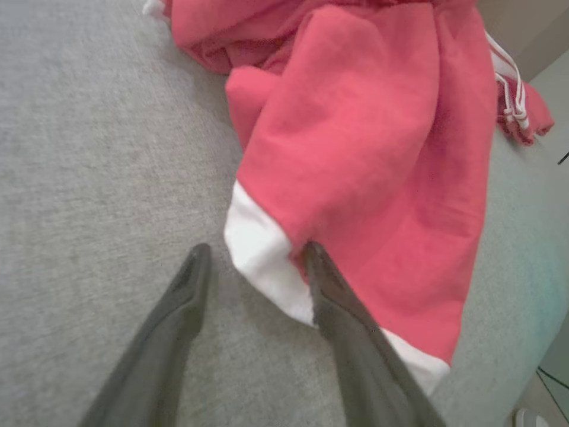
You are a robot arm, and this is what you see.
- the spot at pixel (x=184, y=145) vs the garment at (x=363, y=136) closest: garment at (x=363, y=136)
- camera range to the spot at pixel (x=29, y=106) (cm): 10
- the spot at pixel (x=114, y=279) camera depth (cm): 9
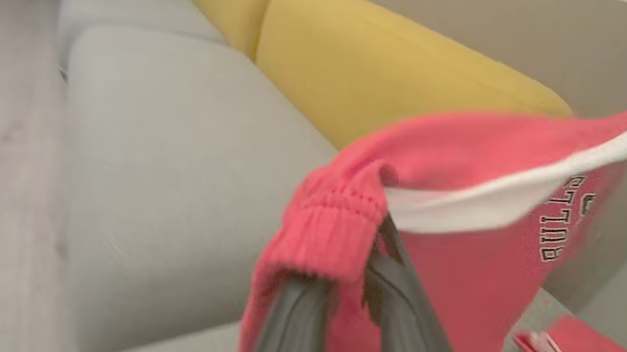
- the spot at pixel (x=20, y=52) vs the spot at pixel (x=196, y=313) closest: spot at pixel (x=196, y=313)
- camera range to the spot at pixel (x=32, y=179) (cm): 109
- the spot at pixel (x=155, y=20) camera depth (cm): 152
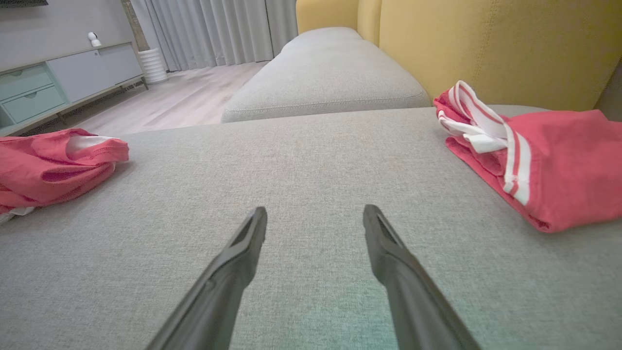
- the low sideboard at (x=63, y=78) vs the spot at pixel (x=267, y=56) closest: low sideboard at (x=63, y=78)
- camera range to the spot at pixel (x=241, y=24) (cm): 325
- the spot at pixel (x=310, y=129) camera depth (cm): 33
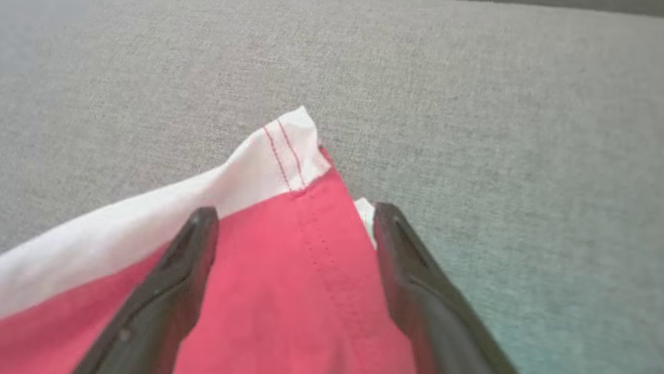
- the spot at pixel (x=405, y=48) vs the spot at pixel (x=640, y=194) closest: spot at pixel (x=640, y=194)
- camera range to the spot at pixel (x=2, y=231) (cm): 17
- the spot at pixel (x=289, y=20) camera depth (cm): 21
